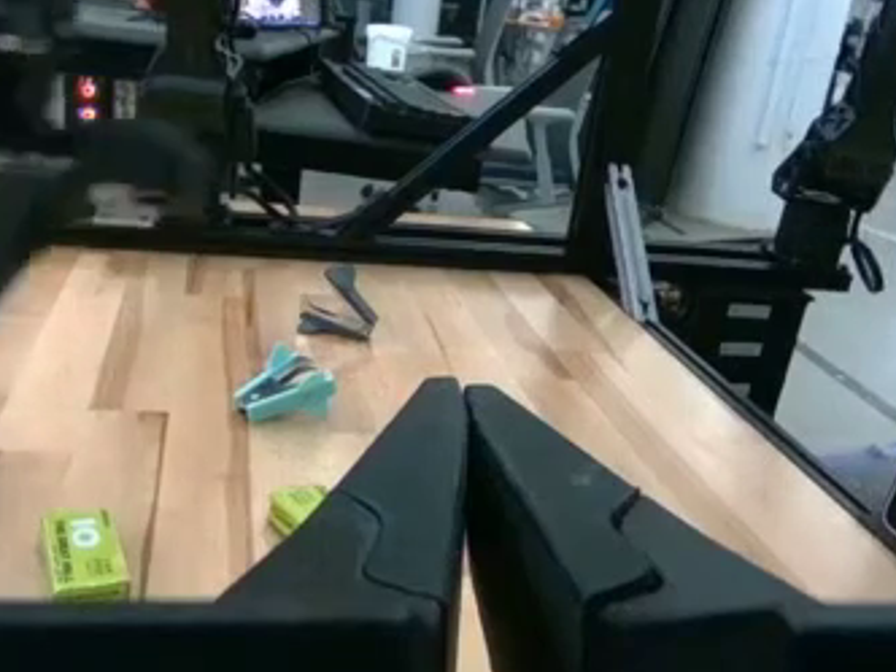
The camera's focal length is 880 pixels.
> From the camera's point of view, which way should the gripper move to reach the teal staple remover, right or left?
Left.
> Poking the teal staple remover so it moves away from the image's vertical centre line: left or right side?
Right.
